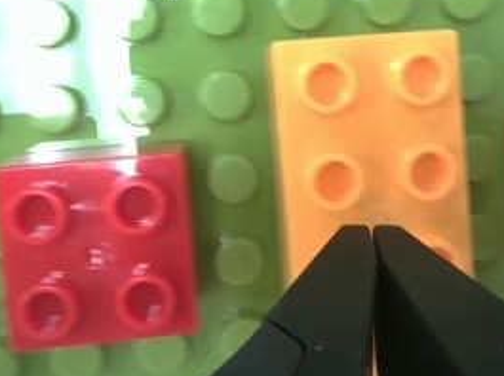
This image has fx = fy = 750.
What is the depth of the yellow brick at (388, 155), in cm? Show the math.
Physical size ~ 3.3 cm
Endpoints: (278, 163), (465, 150)
Size in pixels = sqrt((465 - 278)**2 + (163 - 150)**2) = 187 px
Depth = focal length * physical size / size in pixels = 750 * 3.3 / 187 = 13.2 cm
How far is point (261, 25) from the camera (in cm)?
15.1
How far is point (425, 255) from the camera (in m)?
0.093
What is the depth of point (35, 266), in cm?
13.4
